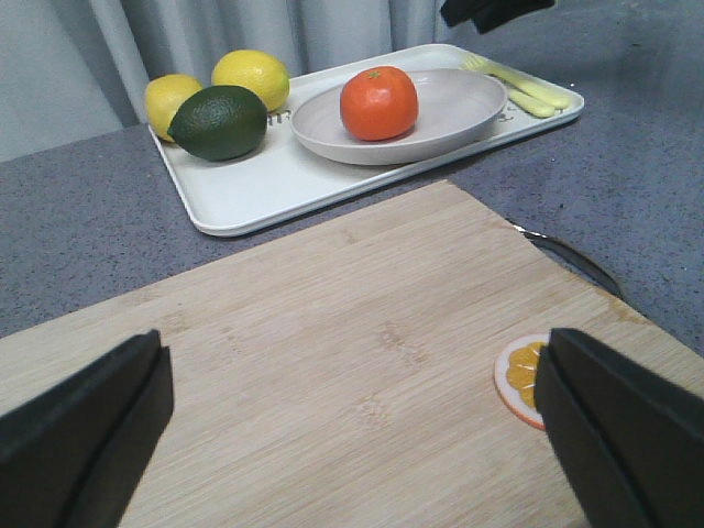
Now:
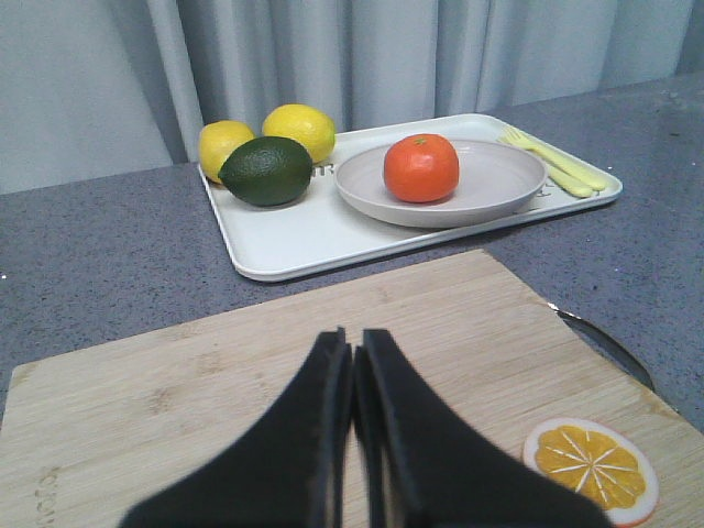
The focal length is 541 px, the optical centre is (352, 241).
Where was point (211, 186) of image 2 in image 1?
[164, 146]
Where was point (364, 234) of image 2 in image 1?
[327, 178]
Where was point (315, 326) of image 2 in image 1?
[280, 274]
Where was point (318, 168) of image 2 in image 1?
[275, 116]
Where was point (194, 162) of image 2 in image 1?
[144, 123]
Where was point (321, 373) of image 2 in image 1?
on the gripper
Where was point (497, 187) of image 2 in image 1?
[460, 117]
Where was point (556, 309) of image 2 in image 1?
[522, 231]
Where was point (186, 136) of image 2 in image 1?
[133, 98]
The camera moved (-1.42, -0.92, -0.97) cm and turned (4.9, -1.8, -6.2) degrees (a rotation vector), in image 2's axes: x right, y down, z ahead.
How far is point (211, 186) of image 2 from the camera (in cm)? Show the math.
Match in image 1: (164, 146)
Lens distortion: small
With the camera's turn undone = (164, 146) rotated by (-4.9, 1.8, 6.2) degrees = (194, 175)
Parallax in x = 194 - 211 = -17 px
Pixels from centre = 194 - 352 = -158 px
Depth = (focal length * move right - pixels from centre * move ahead) / parallax = (541 * (-1.42) - (-158) * (-0.97)) / (-17) = (-768.22 - 153.26) / (-17) = -921.48 / (-17) = 54.2 cm
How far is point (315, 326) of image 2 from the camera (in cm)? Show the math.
Match in image 1: (280, 274)
Lens distortion: small
With the camera's turn undone = (280, 274) rotated by (-4.9, 1.8, 6.2) degrees = (291, 313)
Parallax in x = 291 - 315 = -24 px
Pixels from centre = 291 - 352 = -61 px
Depth = (focal length * move right - pixels from centre * move ahead) / parallax = (541 * (-1.42) - (-61) * (-0.97)) / (-24) = (-768.22 - 59.17) / (-24) = -827.39 / (-24) = 34.5 cm
